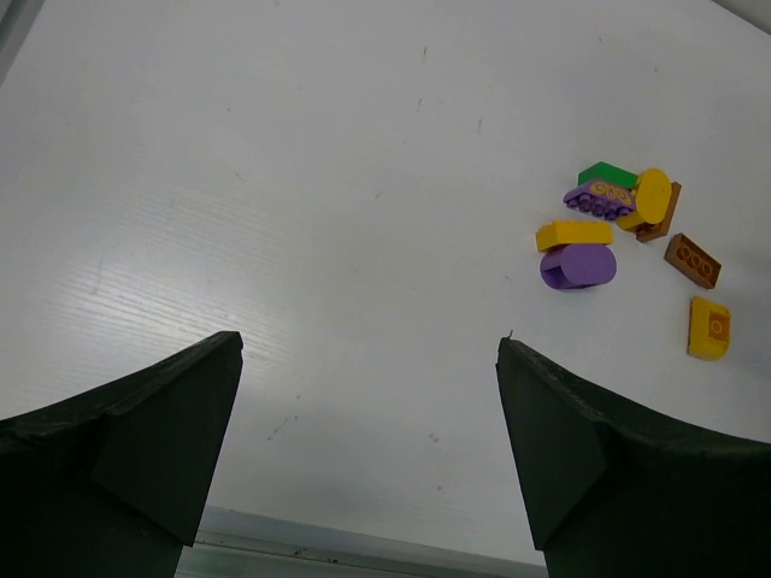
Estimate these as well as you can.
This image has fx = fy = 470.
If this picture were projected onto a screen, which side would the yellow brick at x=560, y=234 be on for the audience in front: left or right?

Right.

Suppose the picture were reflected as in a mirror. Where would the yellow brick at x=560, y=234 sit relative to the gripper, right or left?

Left.

